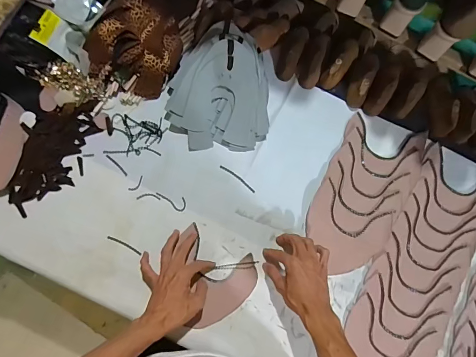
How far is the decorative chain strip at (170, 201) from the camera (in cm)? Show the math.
Edges: (156, 194), (185, 199)
Physical size ~ 5.7 cm
Size in the image = sqrt((185 - 156)**2 + (199 - 194)**2) = 29 px
Focal length ~ 330 px
Depth = focal length * physical size / size in the image = 330 * 5.7 / 29 = 64.9 cm
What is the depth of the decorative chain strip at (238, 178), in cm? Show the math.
Edges: (220, 165), (255, 192)
Physical size ~ 8.9 cm
Size in the image = sqrt((255 - 220)**2 + (192 - 165)**2) = 44 px
Depth = focal length * physical size / size in the image = 330 * 8.9 / 44 = 66.8 cm
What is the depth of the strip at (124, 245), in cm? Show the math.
Edges: (107, 236), (141, 254)
Physical size ~ 7.3 cm
Size in the image = sqrt((141 - 107)**2 + (254 - 236)**2) = 38 px
Depth = focal length * physical size / size in the image = 330 * 7.3 / 38 = 63.4 cm
